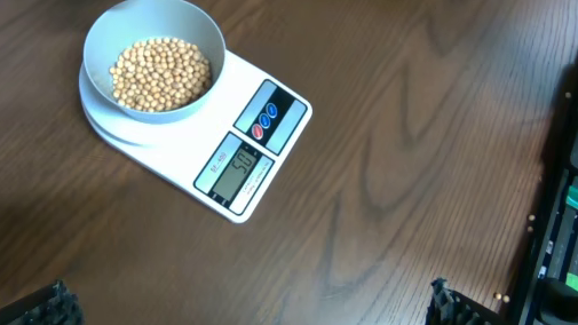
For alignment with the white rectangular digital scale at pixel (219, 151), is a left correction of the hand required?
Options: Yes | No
Yes
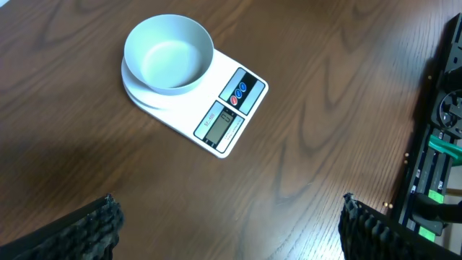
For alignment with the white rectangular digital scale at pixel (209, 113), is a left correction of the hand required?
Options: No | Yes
Yes
